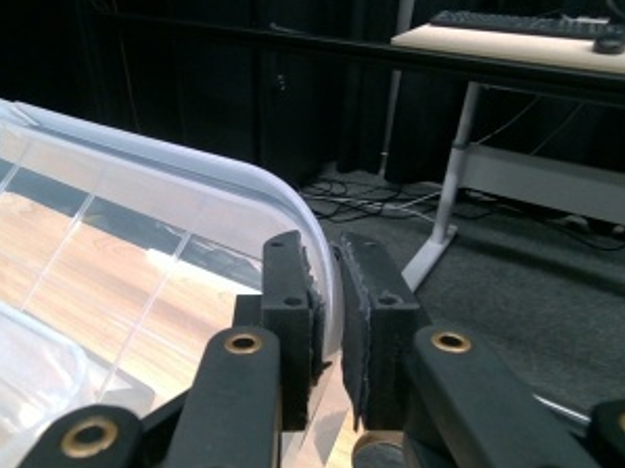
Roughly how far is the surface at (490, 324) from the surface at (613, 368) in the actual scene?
Roughly 0.31 meters
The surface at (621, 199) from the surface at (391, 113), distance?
Roughly 0.91 meters
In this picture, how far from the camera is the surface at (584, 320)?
Roughly 1.38 meters
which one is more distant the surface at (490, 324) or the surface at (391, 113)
The surface at (391, 113)
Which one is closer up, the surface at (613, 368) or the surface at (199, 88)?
The surface at (613, 368)
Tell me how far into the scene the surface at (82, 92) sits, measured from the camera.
Roughly 1.31 meters
